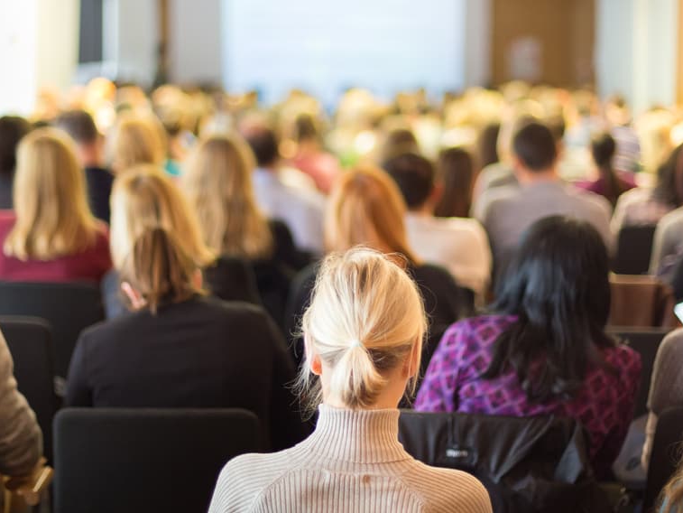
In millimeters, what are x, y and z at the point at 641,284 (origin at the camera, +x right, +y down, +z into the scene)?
(1135, 107, 4215)

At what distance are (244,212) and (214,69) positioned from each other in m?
16.3

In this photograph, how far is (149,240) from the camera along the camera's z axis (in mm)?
2928

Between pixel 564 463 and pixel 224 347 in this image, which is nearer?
pixel 564 463

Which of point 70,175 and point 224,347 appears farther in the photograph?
point 70,175

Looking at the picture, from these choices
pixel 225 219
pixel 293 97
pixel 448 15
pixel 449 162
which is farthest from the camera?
pixel 448 15

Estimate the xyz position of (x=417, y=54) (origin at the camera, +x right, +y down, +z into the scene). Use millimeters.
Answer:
(1461, -3888, 21526)

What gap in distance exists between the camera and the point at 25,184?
4.62 m

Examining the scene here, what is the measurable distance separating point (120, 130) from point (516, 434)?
14.7 ft

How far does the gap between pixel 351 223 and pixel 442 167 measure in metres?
1.97

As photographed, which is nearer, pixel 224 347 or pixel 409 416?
pixel 409 416

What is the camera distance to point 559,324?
8.95 feet

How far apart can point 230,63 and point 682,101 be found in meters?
10.1

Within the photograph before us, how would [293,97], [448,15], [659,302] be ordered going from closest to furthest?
[659,302]
[293,97]
[448,15]

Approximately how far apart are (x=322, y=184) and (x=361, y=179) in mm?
4299

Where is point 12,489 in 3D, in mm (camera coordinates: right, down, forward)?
(-868, 615, 2947)

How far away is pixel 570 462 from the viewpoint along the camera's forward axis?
2385 millimetres

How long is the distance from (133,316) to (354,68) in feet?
61.3

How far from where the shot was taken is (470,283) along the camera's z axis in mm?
4939

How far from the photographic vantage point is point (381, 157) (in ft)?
24.6

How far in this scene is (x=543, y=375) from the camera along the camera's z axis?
105 inches

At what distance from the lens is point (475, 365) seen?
8.88 ft

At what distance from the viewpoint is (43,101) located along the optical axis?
10.2 metres
